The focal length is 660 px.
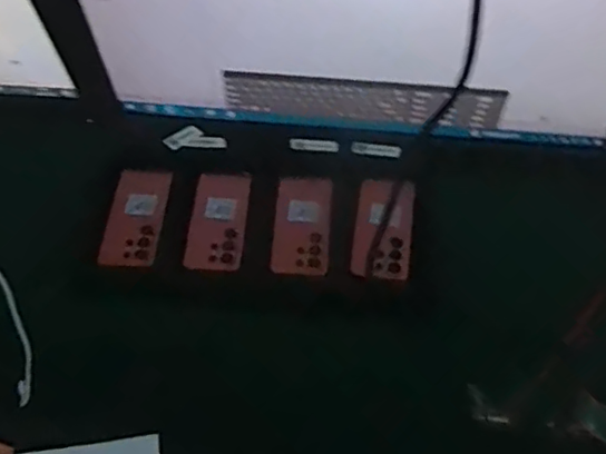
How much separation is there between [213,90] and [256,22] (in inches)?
2.37

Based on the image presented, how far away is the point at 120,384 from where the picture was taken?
89.8 centimetres

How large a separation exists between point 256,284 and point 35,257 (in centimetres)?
29.4

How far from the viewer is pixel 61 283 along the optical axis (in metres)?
0.877

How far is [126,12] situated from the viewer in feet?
1.185

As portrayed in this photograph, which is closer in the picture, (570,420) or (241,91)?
(241,91)

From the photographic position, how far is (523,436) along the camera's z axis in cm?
74.4

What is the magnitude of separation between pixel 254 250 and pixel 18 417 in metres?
0.375

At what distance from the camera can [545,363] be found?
77.8 centimetres

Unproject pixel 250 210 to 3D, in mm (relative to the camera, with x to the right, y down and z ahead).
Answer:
(-74, -23, 931)

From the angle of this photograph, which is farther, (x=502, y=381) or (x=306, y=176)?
(x=306, y=176)

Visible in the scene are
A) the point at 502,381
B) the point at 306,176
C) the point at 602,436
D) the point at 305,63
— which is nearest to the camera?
the point at 305,63

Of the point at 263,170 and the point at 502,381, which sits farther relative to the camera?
the point at 263,170

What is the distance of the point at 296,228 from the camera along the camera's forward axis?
912mm

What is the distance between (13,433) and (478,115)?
2.405ft

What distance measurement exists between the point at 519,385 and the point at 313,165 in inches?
16.08

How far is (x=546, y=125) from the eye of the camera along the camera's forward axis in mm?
400

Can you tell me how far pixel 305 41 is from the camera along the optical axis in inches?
14.48

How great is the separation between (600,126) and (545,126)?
31 millimetres

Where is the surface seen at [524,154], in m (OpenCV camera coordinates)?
(0.293, -0.097, 0.878)

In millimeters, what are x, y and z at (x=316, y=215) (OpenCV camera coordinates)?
(19, -16, 921)

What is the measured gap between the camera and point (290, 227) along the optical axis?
913 millimetres

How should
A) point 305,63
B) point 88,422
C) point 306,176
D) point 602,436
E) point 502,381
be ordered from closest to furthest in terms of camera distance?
1. point 305,63
2. point 602,436
3. point 502,381
4. point 88,422
5. point 306,176
